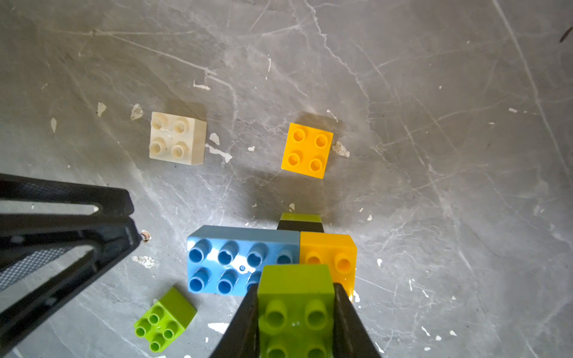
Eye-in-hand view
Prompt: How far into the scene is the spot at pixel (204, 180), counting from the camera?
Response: 0.168m.

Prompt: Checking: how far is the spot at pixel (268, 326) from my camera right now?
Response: 0.075m.

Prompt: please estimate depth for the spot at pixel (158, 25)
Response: 0.156m.

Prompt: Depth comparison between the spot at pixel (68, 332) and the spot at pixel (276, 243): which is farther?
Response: The spot at pixel (68, 332).

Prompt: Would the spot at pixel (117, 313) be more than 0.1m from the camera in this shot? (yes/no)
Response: Yes.

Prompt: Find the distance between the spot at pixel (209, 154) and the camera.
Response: 0.166m.

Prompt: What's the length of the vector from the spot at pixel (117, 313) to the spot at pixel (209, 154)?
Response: 0.166m.

